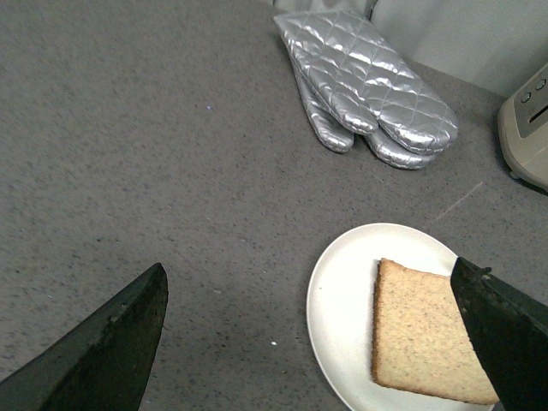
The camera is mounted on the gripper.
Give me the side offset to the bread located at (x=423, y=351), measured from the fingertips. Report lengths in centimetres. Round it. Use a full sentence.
Seen from the wrist camera, the bread located at (x=423, y=351) is offset from the fingertips by 12 centimetres to the right.

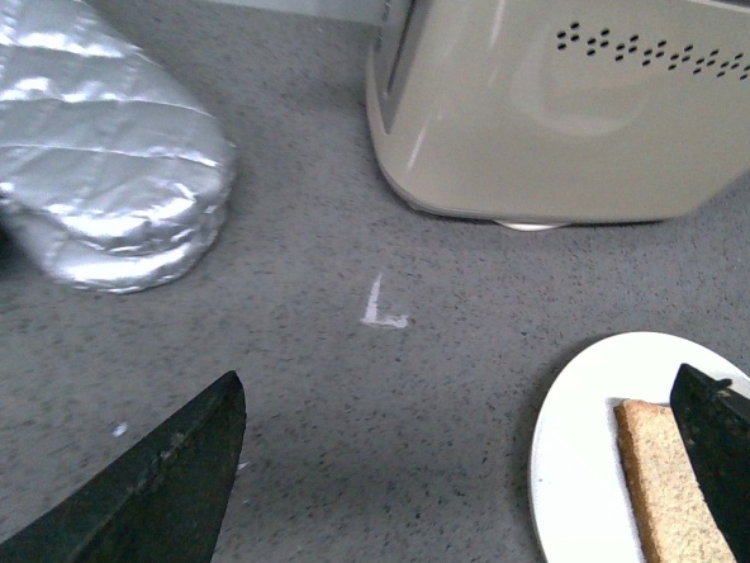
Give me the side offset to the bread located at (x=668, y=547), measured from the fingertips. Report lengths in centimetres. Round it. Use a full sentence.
Seen from the wrist camera, the bread located at (x=668, y=547) is offset from the fingertips by 12 centimetres to the right.

